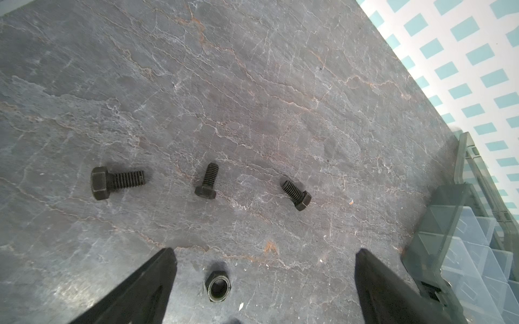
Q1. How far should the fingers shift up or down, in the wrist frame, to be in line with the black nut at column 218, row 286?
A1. down by 0.093 m

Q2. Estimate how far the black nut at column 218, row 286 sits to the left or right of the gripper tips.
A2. left by 0.042 m

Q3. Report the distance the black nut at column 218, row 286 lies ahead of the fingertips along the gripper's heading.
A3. around 0.042 m

